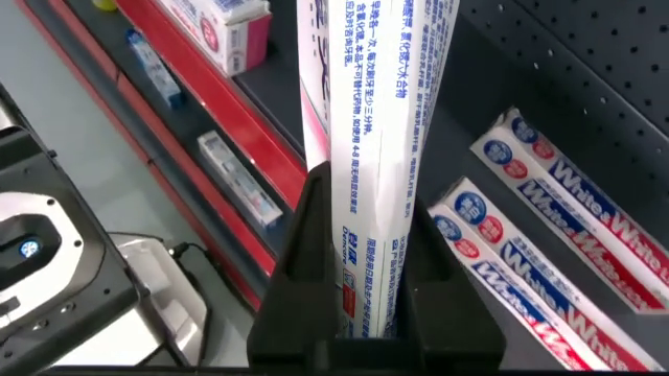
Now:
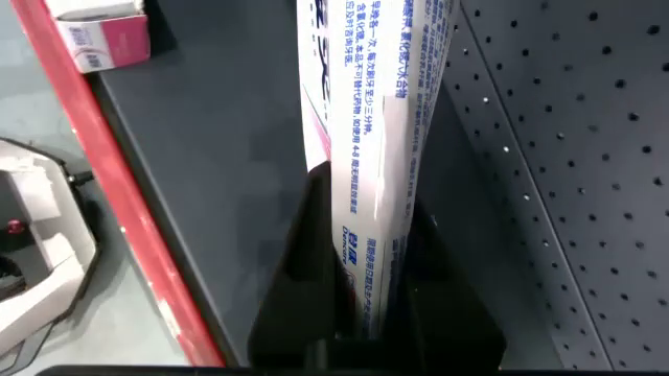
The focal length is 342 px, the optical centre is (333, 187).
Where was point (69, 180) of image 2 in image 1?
[170, 253]
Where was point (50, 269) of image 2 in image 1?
[174, 334]
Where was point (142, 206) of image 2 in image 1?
[290, 160]
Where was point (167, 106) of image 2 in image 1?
[285, 89]
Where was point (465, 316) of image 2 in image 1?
on the gripper
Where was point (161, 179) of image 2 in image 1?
[298, 138]
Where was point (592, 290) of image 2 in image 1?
out of view
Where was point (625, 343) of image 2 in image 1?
out of view
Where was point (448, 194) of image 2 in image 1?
[520, 109]
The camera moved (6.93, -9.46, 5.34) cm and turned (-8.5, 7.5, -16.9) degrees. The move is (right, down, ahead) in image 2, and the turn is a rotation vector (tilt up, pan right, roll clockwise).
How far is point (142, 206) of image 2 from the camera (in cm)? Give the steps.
Match in image 1: (290, 160)
Lens distortion: small
Corrected for the turn = (290, 160) rotated by (8.5, -7.5, 16.9) degrees = (260, 88)
Shift in x = 260 − 142 = 118 px
Pixels from centre = 260 − 333 = -73 px
Depth = (focal length × move right − pixels from centre × move ahead) ÷ shift = (342 × 6.93 − (-73) × 5.34) ÷ 118 = (2370.06 − (-389.82)) ÷ 118 = 2759.88 ÷ 118 = 23.4 cm
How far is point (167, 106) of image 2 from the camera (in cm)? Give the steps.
Match in image 1: (285, 89)
Lens distortion: small
Corrected for the turn = (285, 89) rotated by (8.5, -7.5, 16.9) degrees = (276, 11)
Shift in x = 276 − 167 = 109 px
Pixels from centre = 276 − 333 = -57 px
Depth = (focal length × move right − pixels from centre × move ahead) ÷ shift = (342 × 6.93 − (-57) × 5.34) ÷ 109 = (2370.06 − (-304.38)) ÷ 109 = 2674.44 ÷ 109 = 24.5 cm
